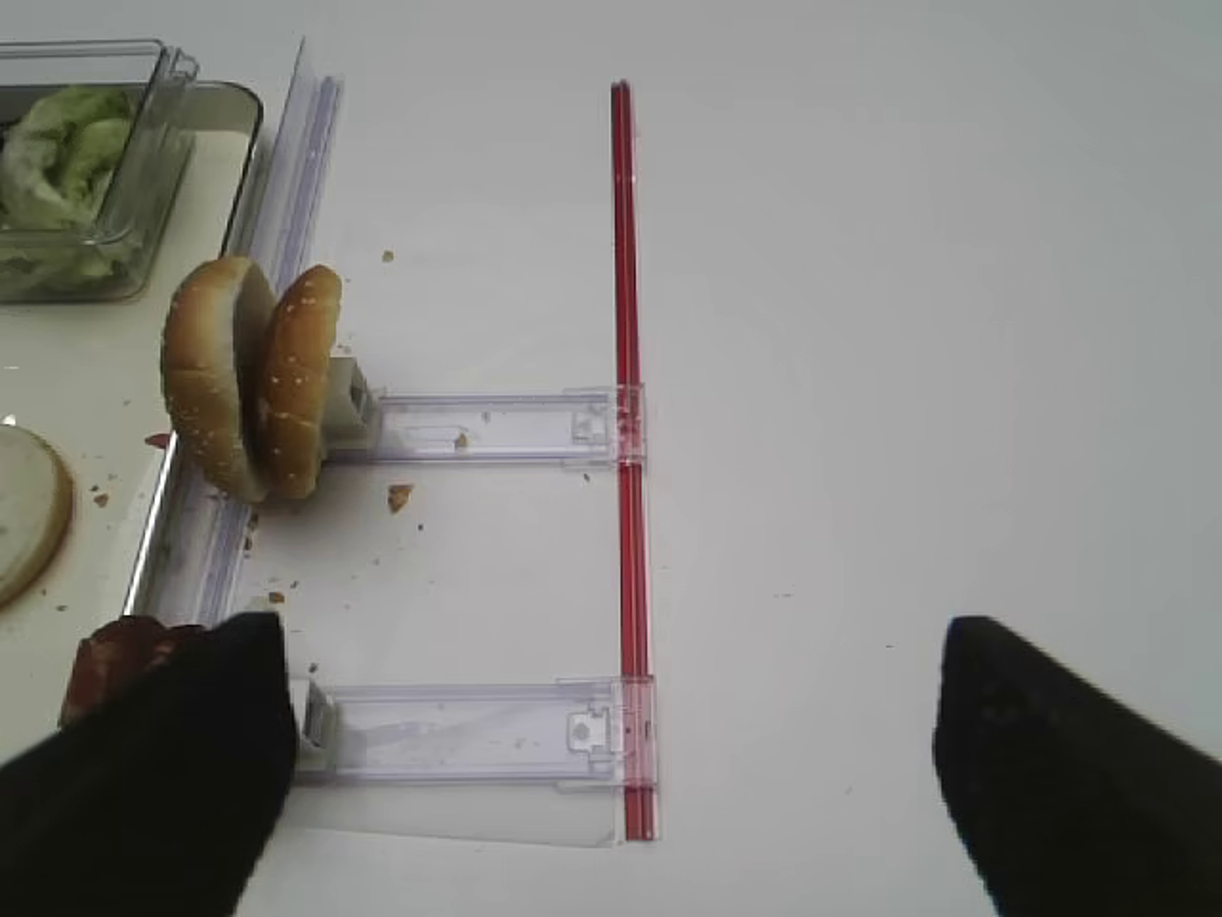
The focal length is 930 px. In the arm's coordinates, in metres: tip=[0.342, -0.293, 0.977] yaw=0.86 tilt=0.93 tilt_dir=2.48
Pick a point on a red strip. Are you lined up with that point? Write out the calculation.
Red strip: pixel (634, 597)
Spot straight below the gripper: (649, 885)
Offset right in the image ≈ -0.004 m
Offset up in the image ≈ 0.102 m
Image right, in the arm's axes = (cos(yaw), sin(yaw)) = (cos(0.86), sin(0.86)) = (0.652, 0.758)
Image up, in the arm's axes = (-sin(yaw), cos(yaw)) = (-0.758, 0.652)
Move = offset right × image right + offset up × image up = -0.004 × (0.652, 0.758) + 0.102 × (-0.758, 0.652) = (-0.080, 0.063) m
New position = tip + move = (0.342, -0.293) + (-0.080, 0.063) = (0.262, -0.230) m
Length of the move = √((-0.080)² + 0.063²) = 0.102 m
Lined up (within 0.02 m)? 0.102 ≥ 0.02, so no
